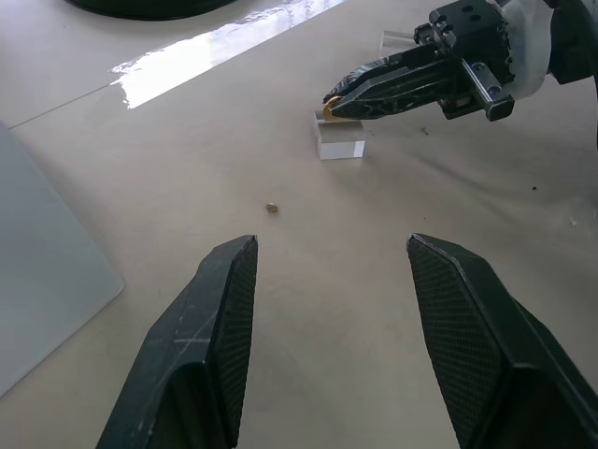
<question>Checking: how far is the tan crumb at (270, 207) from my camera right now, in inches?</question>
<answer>8.1 in</answer>
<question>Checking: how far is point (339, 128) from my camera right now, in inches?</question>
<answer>9.3 in</answer>
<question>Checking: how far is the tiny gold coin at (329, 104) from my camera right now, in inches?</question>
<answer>9.1 in</answer>
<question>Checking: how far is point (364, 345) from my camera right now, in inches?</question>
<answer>6.2 in</answer>
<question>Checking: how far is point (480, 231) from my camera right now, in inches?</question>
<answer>8.1 in</answer>
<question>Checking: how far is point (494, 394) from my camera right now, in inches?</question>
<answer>2.4 in</answer>
